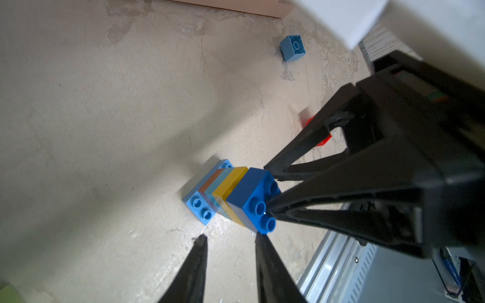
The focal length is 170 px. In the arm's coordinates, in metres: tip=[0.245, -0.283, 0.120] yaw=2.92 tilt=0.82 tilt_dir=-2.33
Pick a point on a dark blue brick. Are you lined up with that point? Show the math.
Dark blue brick: pixel (251, 196)
Going straight down, the gripper lands at: (189, 216)
Offset right in the picture ~ 0.018 m
Offset up in the picture ~ 0.022 m
Picture right, in the arm's axes = (cos(yaw), sin(yaw)) = (cos(2.92), sin(2.92)) = (-0.976, 0.220)
Picture up, in the arm's axes = (-sin(yaw), cos(yaw)) = (-0.220, -0.976)
Move = offset right * picture right + offset up * picture up = 0.018 * (-0.976, 0.220) + 0.022 * (-0.220, -0.976) = (-0.022, -0.018) m
Goal = tip + move = (0.245, -0.283) + (-0.022, -0.018) = (0.223, -0.301) m
Length of the move = sqrt((-0.022)**2 + (-0.018)**2) = 0.028 m
Lined up (within 0.02 m)? 0.028 >= 0.02, so no
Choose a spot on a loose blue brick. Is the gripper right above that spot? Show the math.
Loose blue brick: pixel (292, 48)
Going straight down, the gripper lands at: (189, 216)
Offset right in the picture ~ 0.147 m
Offset up in the picture ~ 0.232 m
Picture right, in the arm's axes = (cos(yaw), sin(yaw)) = (cos(2.92), sin(2.92)) = (-0.976, 0.220)
Picture up, in the arm's axes = (-sin(yaw), cos(yaw)) = (-0.220, -0.976)
Move = offset right * picture right + offset up * picture up = 0.147 * (-0.976, 0.220) + 0.232 * (-0.220, -0.976) = (-0.195, -0.194) m
Goal = tip + move = (0.245, -0.283) + (-0.195, -0.194) = (0.050, -0.477) m
Length of the move = sqrt((-0.195)**2 + (-0.194)**2) = 0.275 m
Lined up (within 0.02 m)? 0.275 >= 0.02, so no
